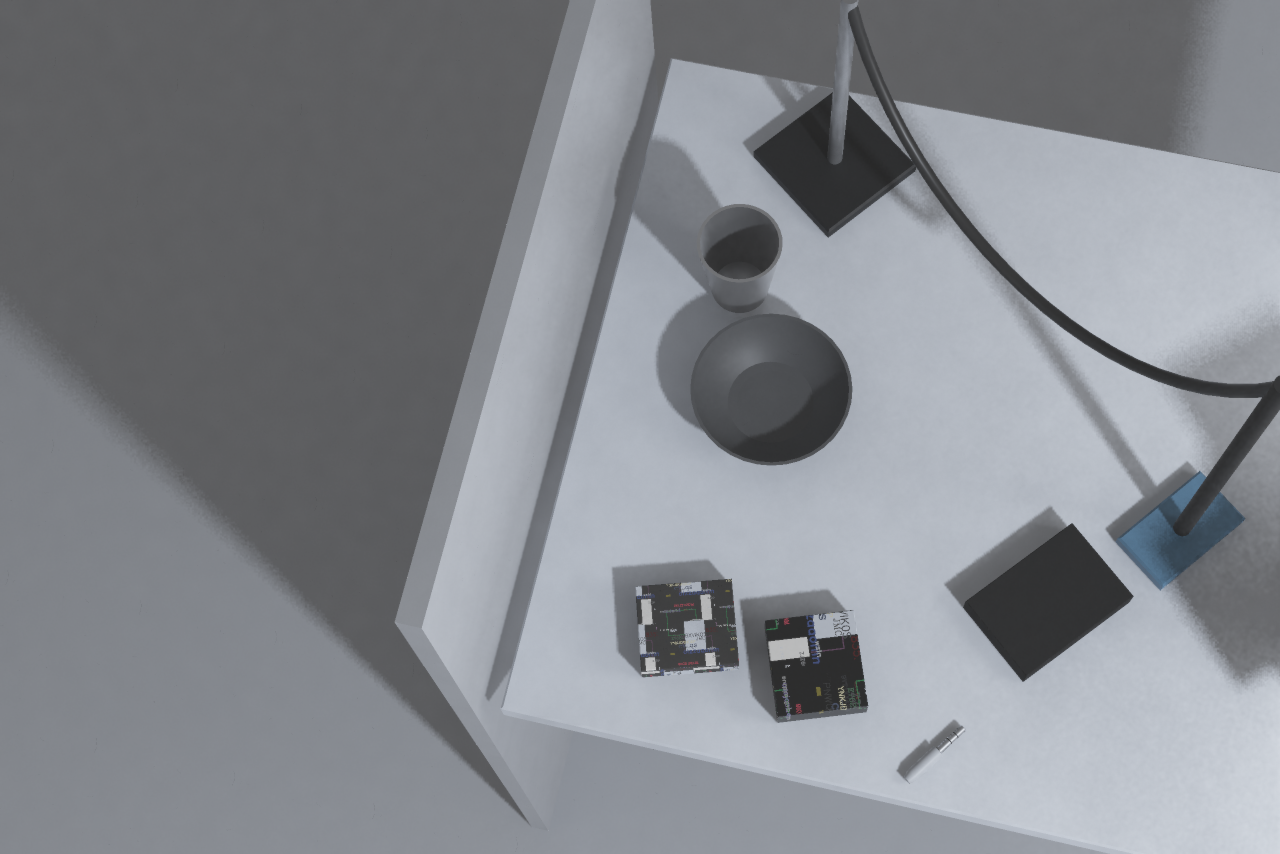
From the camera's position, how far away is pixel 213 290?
265.8cm

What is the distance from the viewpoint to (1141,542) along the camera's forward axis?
1.76 metres

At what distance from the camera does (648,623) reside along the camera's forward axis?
68.77 inches

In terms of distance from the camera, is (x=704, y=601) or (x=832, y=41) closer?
(x=704, y=601)

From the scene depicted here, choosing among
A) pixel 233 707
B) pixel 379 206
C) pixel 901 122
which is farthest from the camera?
pixel 379 206

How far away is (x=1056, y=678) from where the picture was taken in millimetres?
1742

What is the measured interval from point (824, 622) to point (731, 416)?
20.9 centimetres

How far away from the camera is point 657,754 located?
2.44m

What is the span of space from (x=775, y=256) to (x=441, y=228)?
0.96 meters

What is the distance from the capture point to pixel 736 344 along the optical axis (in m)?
1.83

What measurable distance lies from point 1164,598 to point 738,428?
39.4 centimetres

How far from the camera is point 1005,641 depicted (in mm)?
1730

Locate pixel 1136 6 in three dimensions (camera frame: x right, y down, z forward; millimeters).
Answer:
(657, -557, 2730)

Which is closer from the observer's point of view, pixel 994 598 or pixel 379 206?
pixel 994 598

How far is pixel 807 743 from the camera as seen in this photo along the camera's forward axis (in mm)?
1734

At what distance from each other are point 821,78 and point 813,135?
0.84m

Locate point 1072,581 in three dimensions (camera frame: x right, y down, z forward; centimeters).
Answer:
(36.6, 13.1, 174.4)
